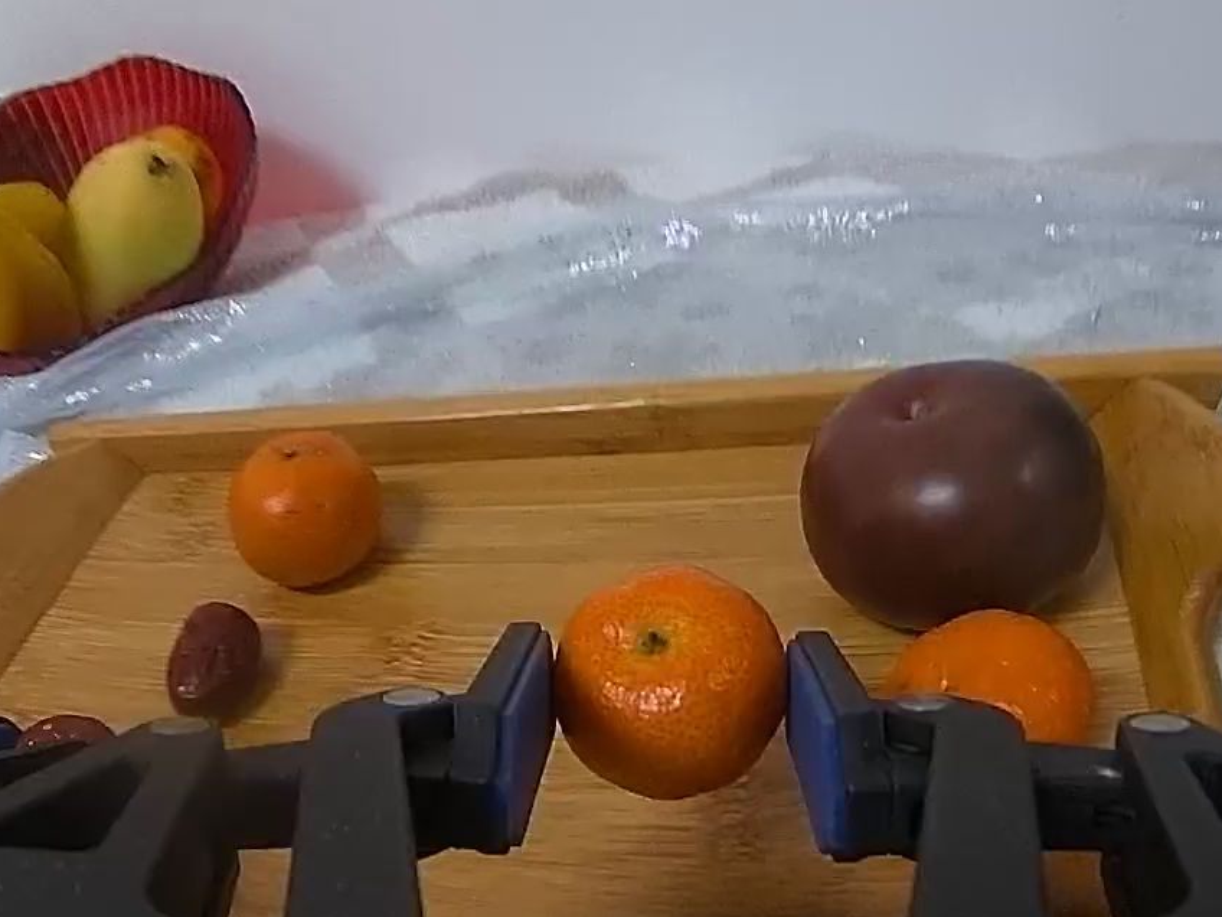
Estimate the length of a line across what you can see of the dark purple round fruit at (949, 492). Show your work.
Physical size ≈ 6.4 cm
Edge pixels: (802, 515), (1103, 469)
Size in the image = √((1103 - 802)² + (515 - 469)²) = 304 px
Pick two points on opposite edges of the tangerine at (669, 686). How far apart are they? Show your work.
Physical size ≈ 3.1 cm
Edge pixels: (669, 565), (669, 798)
Size in the image = 798 - 565 = 233 px
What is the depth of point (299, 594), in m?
0.273
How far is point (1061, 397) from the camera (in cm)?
21.5
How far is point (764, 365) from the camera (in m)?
0.354
